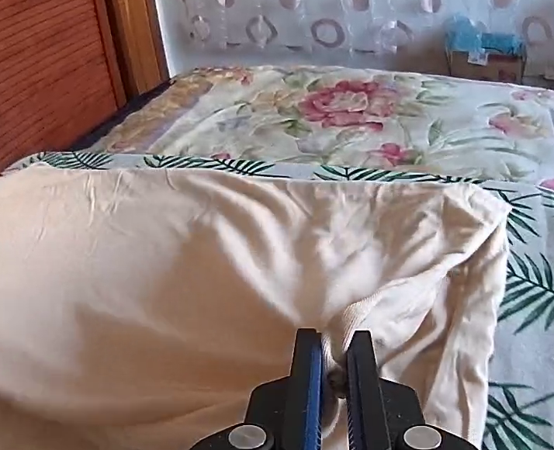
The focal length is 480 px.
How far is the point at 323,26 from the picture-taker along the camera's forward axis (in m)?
1.998

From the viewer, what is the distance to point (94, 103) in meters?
1.317

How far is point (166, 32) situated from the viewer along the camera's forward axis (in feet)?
7.538

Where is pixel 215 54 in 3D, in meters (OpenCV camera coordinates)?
(-0.321, -0.842, 2.282)

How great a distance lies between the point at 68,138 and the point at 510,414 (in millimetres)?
1280

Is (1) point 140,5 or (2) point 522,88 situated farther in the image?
(1) point 140,5

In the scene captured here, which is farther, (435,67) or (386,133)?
(435,67)

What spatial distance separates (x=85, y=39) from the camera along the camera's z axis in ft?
4.048

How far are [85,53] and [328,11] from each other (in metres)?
1.134

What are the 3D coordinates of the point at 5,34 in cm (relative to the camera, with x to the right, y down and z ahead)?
(-67.6, -45.5, 97.5)

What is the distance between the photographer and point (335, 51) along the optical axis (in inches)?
80.51

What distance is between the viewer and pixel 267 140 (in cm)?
112.8

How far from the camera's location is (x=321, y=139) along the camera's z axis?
1098 mm

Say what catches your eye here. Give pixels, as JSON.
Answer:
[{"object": "garment", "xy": [142, 267]}]

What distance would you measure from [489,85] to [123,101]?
43.85 inches

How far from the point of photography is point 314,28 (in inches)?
79.49

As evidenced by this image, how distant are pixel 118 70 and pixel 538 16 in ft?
5.193
